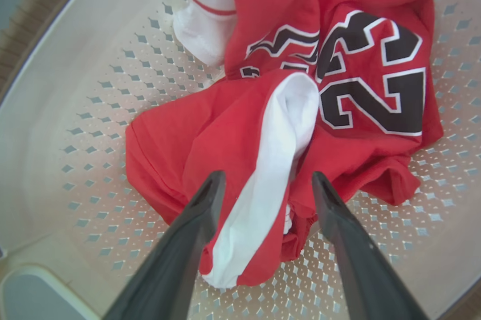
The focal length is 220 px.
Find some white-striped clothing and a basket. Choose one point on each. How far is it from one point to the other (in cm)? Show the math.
White-striped clothing: at (230, 133), depth ≈ 12.7 cm
Basket: at (47, 133), depth ≈ 11.7 cm
Offset in the image plane ≈ 10.4 cm
Depth offset = 12.7 - 11.7 = 1.0 cm
Straight-line distance = √(offset in the image plane² + depth offset²) = √(10.4² + 1.0²) = 10.4 cm
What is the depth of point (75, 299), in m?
0.112
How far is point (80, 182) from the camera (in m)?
0.148
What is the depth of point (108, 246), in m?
0.148
